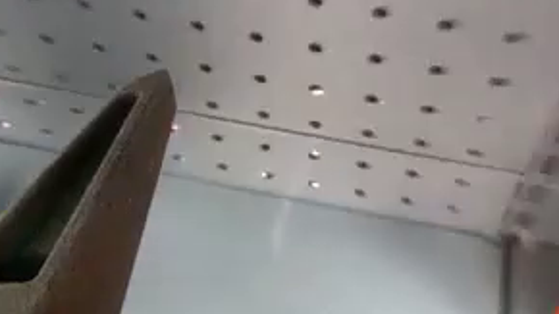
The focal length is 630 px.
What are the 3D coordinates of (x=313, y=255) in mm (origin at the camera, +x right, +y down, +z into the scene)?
(18, 50, 333)

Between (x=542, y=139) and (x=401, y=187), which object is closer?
(x=542, y=139)

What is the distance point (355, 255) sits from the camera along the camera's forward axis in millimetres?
331

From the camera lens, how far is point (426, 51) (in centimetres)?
24.0

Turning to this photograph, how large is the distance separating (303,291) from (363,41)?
0.450 feet

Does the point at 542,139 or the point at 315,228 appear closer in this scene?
the point at 542,139

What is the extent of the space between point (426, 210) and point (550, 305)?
77 mm

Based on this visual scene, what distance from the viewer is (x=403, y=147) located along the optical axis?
0.950 ft

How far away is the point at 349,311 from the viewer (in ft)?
1.03

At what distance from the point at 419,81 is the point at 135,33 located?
12.4cm

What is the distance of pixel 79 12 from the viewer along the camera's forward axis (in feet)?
0.93

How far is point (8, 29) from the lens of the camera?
1.008 ft

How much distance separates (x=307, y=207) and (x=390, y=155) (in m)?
0.07

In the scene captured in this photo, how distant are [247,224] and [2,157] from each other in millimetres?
145

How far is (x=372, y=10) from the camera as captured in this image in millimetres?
233

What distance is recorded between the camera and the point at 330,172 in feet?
1.06

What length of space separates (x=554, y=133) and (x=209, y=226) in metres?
0.18

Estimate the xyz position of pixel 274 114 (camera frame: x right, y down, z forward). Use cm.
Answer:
(-0.2, -2.0, 29.9)

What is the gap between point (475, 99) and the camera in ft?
0.83

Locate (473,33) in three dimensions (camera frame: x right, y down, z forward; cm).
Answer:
(7.2, -4.6, 22.7)
